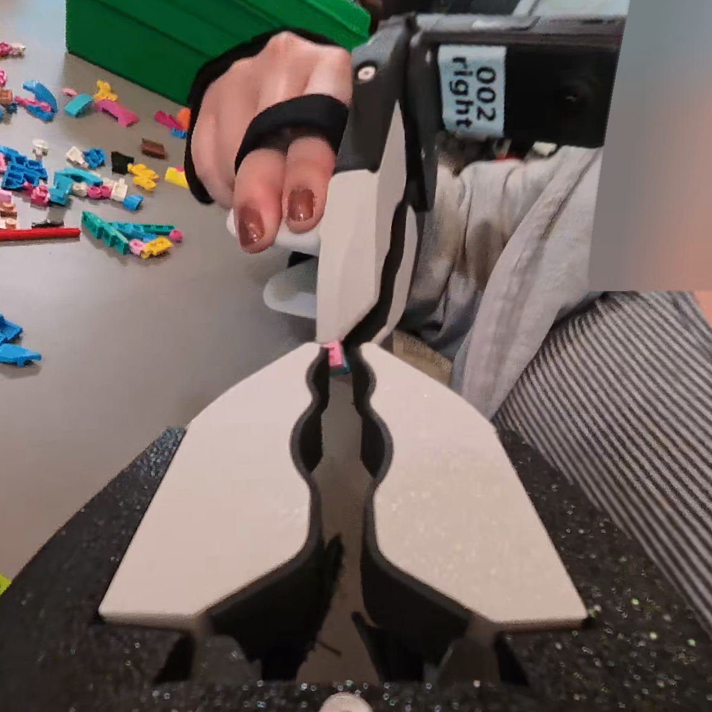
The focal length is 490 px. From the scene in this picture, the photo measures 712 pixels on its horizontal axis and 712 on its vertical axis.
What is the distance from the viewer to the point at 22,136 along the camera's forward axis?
0.322 meters

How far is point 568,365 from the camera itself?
243mm

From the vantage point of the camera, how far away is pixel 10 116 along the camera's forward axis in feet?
1.090

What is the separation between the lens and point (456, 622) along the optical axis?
0.207 ft

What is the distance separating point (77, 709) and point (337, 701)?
0.029 m

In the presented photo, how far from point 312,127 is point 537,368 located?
0.530 ft

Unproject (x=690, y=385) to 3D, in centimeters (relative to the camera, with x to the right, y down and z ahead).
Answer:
(13.3, 1.3, 19.9)

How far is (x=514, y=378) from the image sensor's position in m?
0.257

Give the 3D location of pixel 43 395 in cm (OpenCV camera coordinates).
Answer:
(-12.8, 1.7, 19.6)

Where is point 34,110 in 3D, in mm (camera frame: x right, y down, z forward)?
(-224, -169, 346)

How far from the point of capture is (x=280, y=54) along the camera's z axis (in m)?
0.199

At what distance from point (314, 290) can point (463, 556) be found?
5.81 inches

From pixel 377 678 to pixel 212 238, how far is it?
28.2cm

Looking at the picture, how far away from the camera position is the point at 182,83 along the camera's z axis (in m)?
0.473

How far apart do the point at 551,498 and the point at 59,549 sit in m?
0.076

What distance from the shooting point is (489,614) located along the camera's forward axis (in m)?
0.062

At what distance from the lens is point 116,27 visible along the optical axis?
439 millimetres
